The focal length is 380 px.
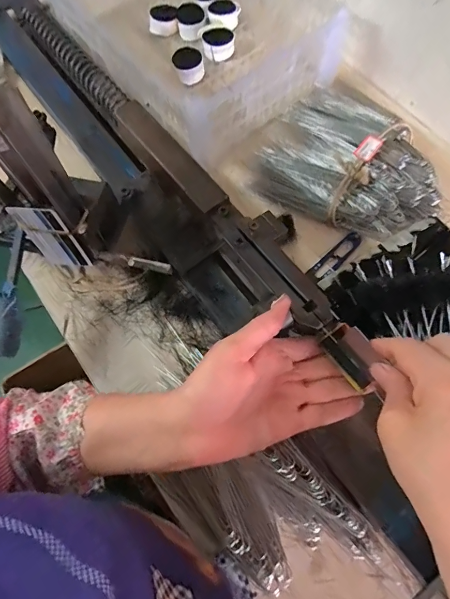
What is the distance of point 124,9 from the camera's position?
651mm

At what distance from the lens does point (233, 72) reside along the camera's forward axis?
611 mm

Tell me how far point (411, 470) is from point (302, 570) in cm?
25.4

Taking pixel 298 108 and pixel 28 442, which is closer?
pixel 28 442

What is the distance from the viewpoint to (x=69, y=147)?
55.0 cm

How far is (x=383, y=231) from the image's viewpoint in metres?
0.49

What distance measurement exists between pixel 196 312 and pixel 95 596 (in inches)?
12.57

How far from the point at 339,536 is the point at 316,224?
0.36m

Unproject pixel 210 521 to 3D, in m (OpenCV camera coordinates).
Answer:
(-0.014, 0.225, 0.384)

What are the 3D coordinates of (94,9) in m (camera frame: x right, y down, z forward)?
(-0.218, -0.484, 0.633)

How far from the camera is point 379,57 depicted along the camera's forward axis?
0.56m

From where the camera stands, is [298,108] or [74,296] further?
[298,108]

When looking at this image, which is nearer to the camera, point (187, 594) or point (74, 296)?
point (187, 594)

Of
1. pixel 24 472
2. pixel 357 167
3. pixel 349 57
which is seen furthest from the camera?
pixel 349 57

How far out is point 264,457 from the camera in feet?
1.31

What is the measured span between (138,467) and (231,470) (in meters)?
0.15

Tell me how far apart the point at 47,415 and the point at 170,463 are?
10.9 centimetres

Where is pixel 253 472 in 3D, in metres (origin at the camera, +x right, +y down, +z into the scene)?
(0.030, 0.182, 0.399)

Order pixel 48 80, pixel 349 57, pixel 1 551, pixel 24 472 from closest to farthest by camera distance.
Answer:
1. pixel 1 551
2. pixel 24 472
3. pixel 349 57
4. pixel 48 80

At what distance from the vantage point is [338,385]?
301mm

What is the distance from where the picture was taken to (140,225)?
0.48 meters

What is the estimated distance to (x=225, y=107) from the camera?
0.48 meters

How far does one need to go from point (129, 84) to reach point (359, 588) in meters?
0.71
